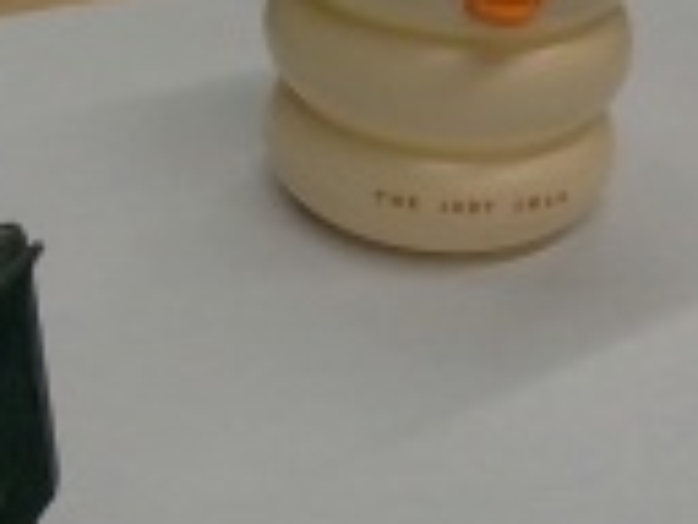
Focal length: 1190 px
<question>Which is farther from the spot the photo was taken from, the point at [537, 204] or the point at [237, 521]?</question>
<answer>I think the point at [537, 204].</answer>
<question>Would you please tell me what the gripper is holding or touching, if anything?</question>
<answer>Nothing that can be seen</answer>
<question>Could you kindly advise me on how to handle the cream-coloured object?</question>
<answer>Grip it gently but securely around its rounded sides and keep it upright, as its surface looks smooth and may be slippery.</answer>
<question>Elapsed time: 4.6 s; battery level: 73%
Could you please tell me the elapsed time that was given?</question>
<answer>The elapsed time given is 4.6 s.</answer>
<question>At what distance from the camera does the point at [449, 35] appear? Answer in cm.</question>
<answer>Close to 28.7 cm.</answer>
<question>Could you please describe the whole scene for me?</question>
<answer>A cream-coloured, rounded object with stacked ring-like bulges stands on a pale grey-white surface, with small dark lettering near its base and an orange part near the top of the view. Part of a dark green or black object shows at the left edge. The image is rather blurry, and soft shadows fall across the surface.</answer>
